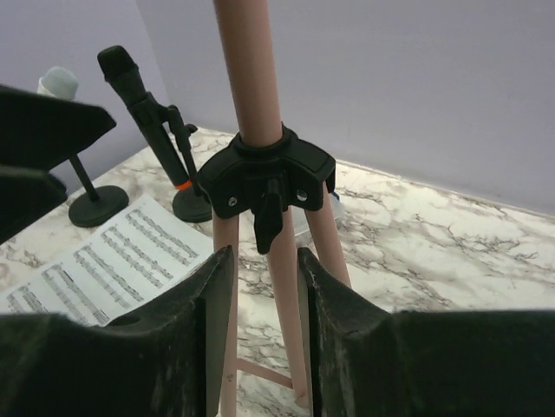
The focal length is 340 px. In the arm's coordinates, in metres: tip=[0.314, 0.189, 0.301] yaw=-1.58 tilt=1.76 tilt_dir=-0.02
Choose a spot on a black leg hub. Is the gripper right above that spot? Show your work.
Black leg hub: at (266, 180)
Where the gripper would land: (266, 255)
Error right in the image ~ 0.004 m
Error up in the image ~ 0.018 m
Image right, in the arm's axes = (cos(yaw), sin(yaw)) = (cos(-1.58), sin(-1.58)) = (-0.009, -1.000)
Image up, in the arm's axes = (-sin(yaw), cos(yaw)) = (1.000, -0.009)
Move = error right * image right + error up * image up = 0.004 * (-0.009, -1.000) + 0.018 * (1.000, -0.009) = (0.018, -0.004) m
Target = tip + move = (0.314, 0.189) + (0.018, -0.004) = (0.332, 0.185) m
Length of the move = sqrt(0.018**2 + (-0.004)**2) = 0.018 m
Lined up (within 0.02 m)? 0.018 < 0.02, so yes
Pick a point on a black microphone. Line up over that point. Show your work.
Black microphone: at (120, 69)
Where the gripper would land: (266, 255)
Error right in the image ~ -0.216 m
Error up in the image ~ 0.379 m
Image right, in the arm's axes = (cos(yaw), sin(yaw)) = (cos(-1.58), sin(-1.58)) = (-0.009, -1.000)
Image up, in the arm's axes = (-sin(yaw), cos(yaw)) = (1.000, -0.009)
Move = error right * image right + error up * image up = -0.216 * (-0.009, -1.000) + 0.379 * (1.000, -0.009) = (0.381, 0.213) m
Target = tip + move = (0.314, 0.189) + (0.381, 0.213) = (0.695, 0.402) m
Length of the move = sqrt(0.381**2 + 0.213**2) = 0.436 m
Lined up before the move (within 0.02 m)? 0.436 >= 0.02, so no
